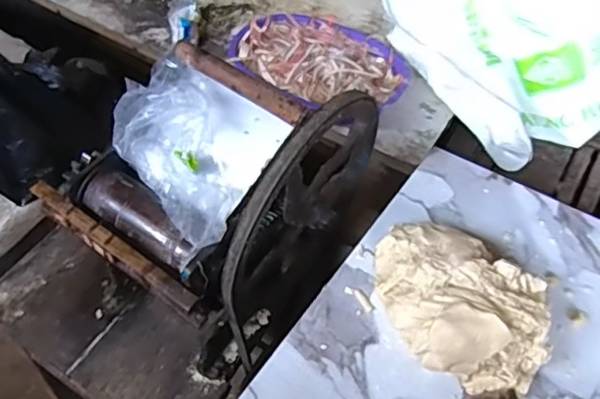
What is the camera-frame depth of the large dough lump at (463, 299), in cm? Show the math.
Edges: (378, 305), (550, 305)
Physical span across the line of sight ~ 14.9 cm
Span in the image = 550 - 378 = 172 px
Focal length ~ 580 px
Distance = focal length * physical span / span in the image = 580 * 14.9 / 172 = 50.2 cm
